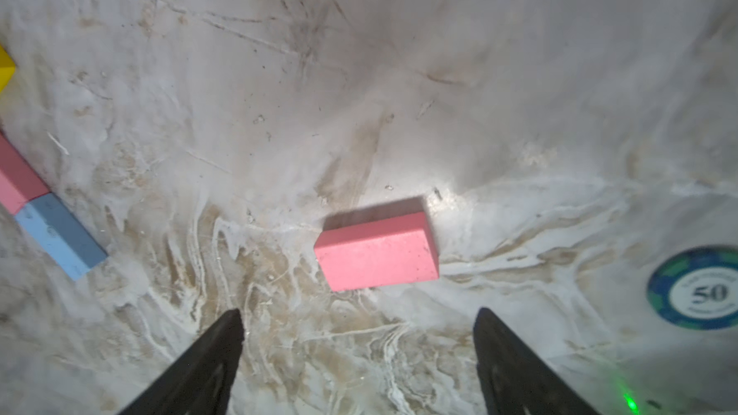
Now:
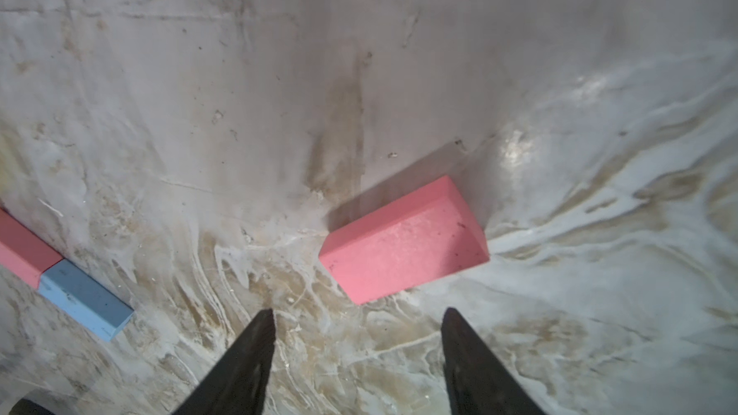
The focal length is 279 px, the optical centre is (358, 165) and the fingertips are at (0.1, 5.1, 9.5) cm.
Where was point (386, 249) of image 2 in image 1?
[368, 254]
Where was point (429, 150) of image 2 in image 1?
[416, 192]
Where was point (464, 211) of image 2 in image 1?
[430, 240]
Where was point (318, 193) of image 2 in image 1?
[323, 199]
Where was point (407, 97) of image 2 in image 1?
[410, 151]
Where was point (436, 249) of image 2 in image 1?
[405, 262]
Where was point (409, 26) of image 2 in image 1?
[424, 108]
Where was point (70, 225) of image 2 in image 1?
[72, 165]
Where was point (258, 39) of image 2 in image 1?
[313, 77]
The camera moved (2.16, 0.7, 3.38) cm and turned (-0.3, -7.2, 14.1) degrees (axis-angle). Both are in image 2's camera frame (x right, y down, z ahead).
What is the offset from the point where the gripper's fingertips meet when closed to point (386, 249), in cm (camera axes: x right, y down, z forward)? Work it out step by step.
In image 1: (368, 254)
Lens distortion: small
Corrected for the turn = (368, 254) rotated by (0.3, 7.2, -14.1) degrees = (425, 244)
Parallax in x = 425 - 386 = 39 px
Pixels from centre = 425 - 358 = 67 px
Depth = (focal length * move right - pixels from centre * move ahead) / parallax = (279 * 2.16 - 67 * 3.38) / 39 = (602.64 - 226.46) / 39 = 376.18 / 39 = 9.6 cm
Right of the camera ≈ 1.0 cm
Down from the camera ≈ 2.7 cm
Offset = (right, down, depth) - fingertips = (1.0, 2.7, 9.6) - (0.1, 5.1, 9.5) = (0.9, -2.4, 0.1) cm
Between the fingers? no
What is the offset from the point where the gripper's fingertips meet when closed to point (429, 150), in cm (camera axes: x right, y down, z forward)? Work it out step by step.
In image 1: (416, 192)
Lens distortion: small
Corrected for the turn = (416, 192) rotated by (0.3, 7.2, -14.1) degrees = (458, 172)
Parallax in x = 458 - 429 = 29 px
Pixels from centre = 458 - 358 = 100 px
Depth = (focal length * move right - pixels from centre * move ahead) / parallax = (279 * 2.16 - 100 * 3.38) / 29 = (602.64 - 338) / 29 = 264.64 / 29 = 9.1 cm
Right of the camera = (x - centre x) * depth / focal length = (429 - 358) * 9.1 / 279 = 2.3 cm
Down from the camera = (y - centre y) * depth / focal length = (150 - 165) * 9.1 / 279 = -0.5 cm
Offset = (right, down, depth) - fingertips = (2.3, -0.5, 9.1) - (0.1, 5.1, 9.5) = (2.2, -5.6, -0.4) cm
Between the fingers? no
